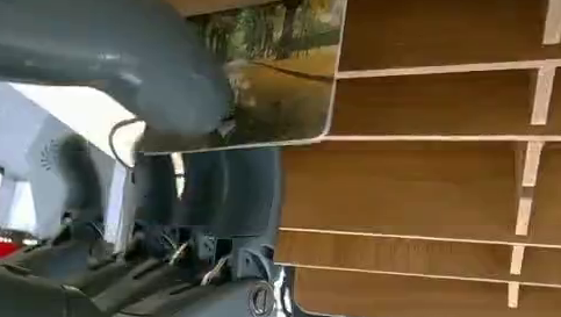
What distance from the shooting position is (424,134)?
14.5cm

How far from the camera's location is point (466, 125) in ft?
0.47

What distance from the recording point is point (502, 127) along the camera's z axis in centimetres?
14.1

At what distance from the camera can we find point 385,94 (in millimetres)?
154

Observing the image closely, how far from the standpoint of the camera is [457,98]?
0.483 feet

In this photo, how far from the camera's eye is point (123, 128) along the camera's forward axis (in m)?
0.42

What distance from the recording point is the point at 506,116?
142 millimetres

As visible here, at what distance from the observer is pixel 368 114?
15.3cm

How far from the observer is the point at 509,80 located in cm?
14.6
